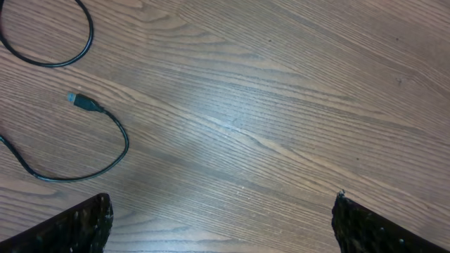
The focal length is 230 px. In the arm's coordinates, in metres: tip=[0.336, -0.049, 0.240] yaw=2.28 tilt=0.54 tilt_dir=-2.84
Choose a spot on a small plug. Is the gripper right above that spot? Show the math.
Small plug: pixel (83, 102)
Where the gripper would land: (185, 155)
Error right in the image: about -0.135 m
Error up in the image: about 0.071 m
Image right, in the arm's axes = (cos(yaw), sin(yaw)) = (cos(2.28), sin(2.28)) = (-0.651, 0.759)
Image up, in the arm's axes = (-sin(yaw), cos(yaw)) = (-0.759, -0.651)
Move = error right * image right + error up * image up = -0.135 * (-0.651, 0.759) + 0.071 * (-0.759, -0.651) = (0.034, -0.149) m
New position = tip + move = (0.336, -0.049) + (0.034, -0.149) = (0.370, -0.198) m
Length of the move = sqrt(0.034^2 + (-0.149)^2) = 0.153 m
Lined up (within 0.02 m)? 0.153 >= 0.02, so no
